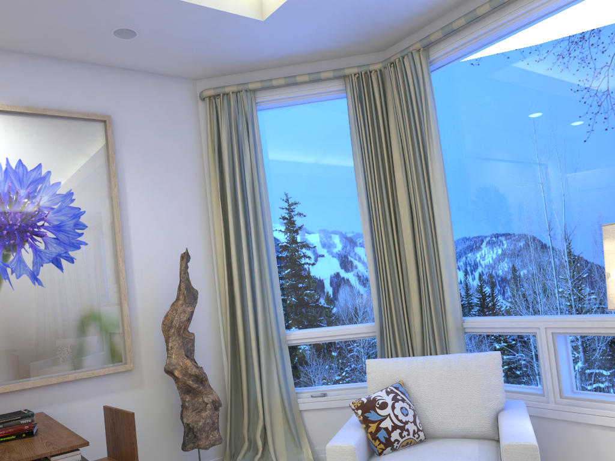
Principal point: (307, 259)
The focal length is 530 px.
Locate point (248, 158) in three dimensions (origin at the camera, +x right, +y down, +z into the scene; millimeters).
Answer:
(-370, -632, 3328)

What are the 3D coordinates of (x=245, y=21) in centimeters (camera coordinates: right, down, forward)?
(-32, -124, 277)

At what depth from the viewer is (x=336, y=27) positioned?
2948 millimetres

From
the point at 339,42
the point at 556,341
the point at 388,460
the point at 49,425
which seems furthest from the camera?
the point at 339,42

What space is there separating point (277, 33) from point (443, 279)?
5.39 feet

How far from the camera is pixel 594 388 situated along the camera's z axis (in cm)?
242

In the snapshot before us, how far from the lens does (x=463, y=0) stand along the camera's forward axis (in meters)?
2.79

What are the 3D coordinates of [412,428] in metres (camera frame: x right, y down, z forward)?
(0.46, 0.74, 2.32)

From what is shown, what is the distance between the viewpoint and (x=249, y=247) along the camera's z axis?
3.33 meters

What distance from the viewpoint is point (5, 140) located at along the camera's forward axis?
2.75 metres

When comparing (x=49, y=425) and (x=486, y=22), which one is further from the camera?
(x=486, y=22)

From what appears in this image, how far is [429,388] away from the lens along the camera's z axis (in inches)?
95.6

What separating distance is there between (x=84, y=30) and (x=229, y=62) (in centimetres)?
86

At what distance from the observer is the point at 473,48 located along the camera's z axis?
287 cm

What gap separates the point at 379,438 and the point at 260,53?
2262 millimetres

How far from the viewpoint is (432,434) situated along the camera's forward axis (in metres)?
2.39

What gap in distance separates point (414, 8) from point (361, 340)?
74.9 inches

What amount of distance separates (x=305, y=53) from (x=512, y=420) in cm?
234

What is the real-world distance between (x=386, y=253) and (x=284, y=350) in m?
0.87

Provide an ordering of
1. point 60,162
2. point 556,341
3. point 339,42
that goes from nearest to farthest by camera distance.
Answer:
point 556,341 → point 60,162 → point 339,42

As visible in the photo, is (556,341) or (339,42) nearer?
(556,341)

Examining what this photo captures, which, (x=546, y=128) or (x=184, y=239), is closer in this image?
(x=546, y=128)

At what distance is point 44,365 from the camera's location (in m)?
2.75
